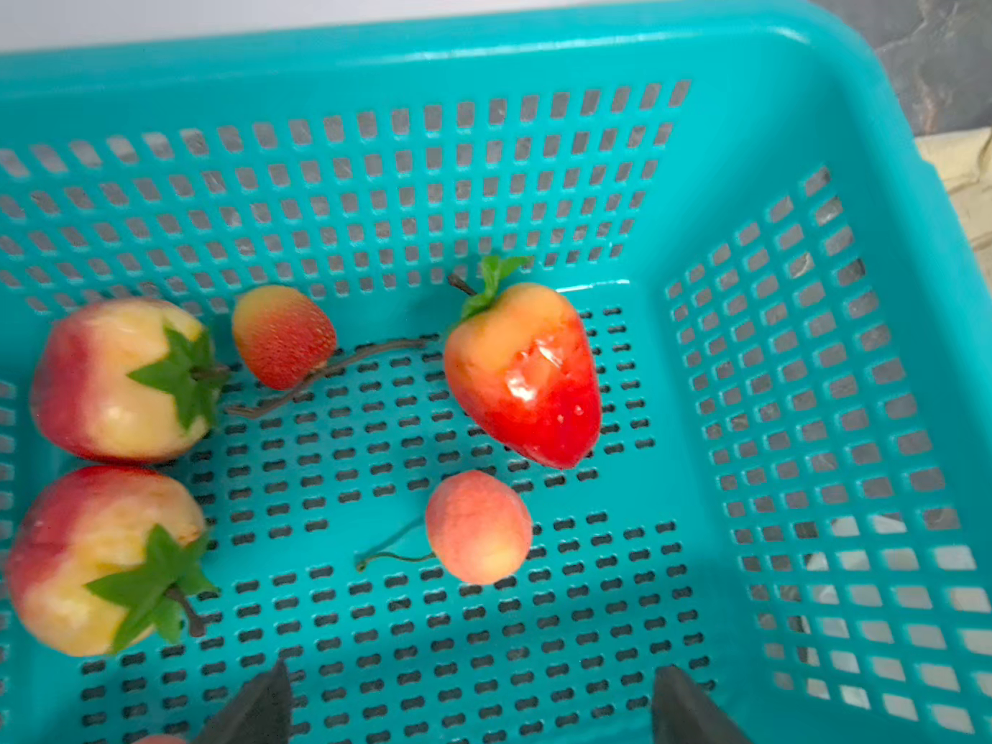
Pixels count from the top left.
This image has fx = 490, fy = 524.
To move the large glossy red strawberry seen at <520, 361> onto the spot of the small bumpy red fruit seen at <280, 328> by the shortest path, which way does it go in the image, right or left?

left

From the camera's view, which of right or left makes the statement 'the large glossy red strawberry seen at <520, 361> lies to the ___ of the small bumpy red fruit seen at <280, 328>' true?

right

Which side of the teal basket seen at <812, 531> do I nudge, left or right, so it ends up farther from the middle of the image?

left

